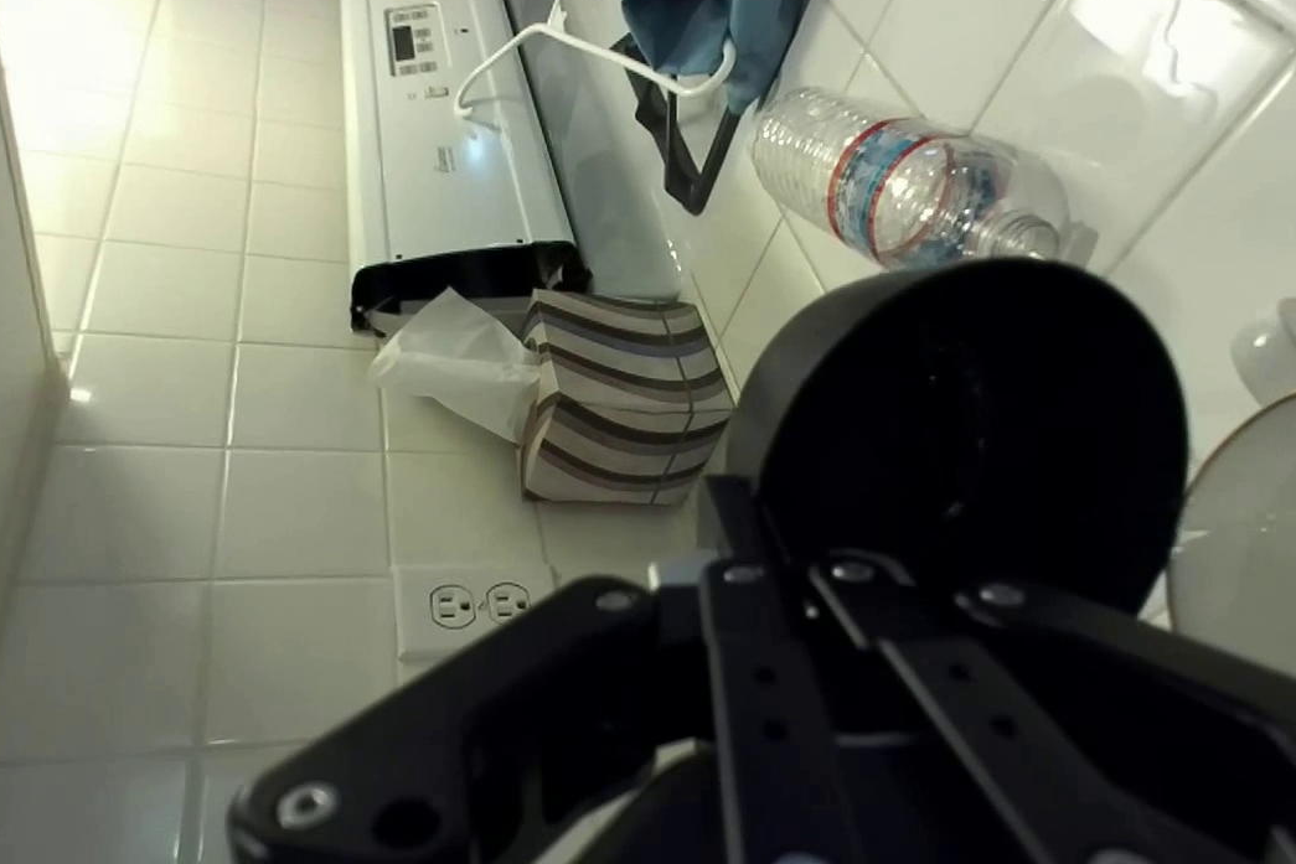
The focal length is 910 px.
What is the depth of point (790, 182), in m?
0.472
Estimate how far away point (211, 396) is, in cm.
67.4
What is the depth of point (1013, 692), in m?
0.094
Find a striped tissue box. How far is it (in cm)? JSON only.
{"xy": [634, 403], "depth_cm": 61.0}
